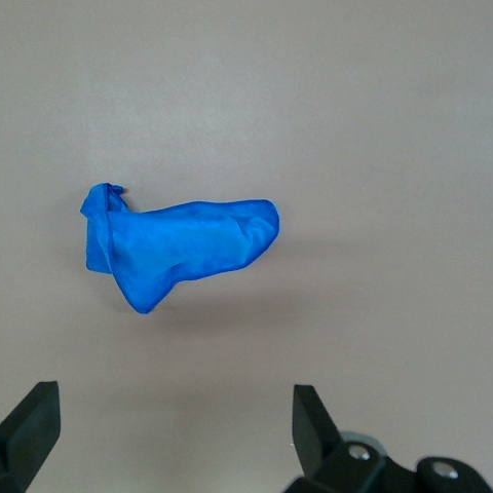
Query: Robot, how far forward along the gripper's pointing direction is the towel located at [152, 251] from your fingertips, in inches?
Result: around 13.8 inches
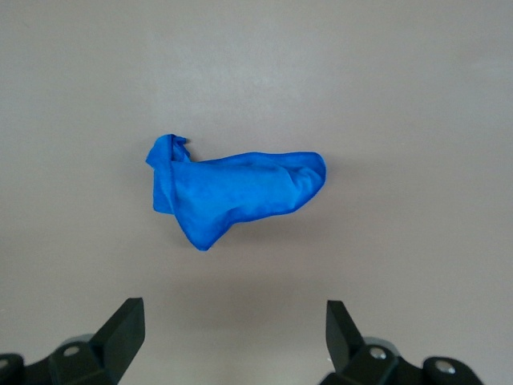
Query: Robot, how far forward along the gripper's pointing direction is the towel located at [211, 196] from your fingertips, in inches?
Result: around 11.1 inches
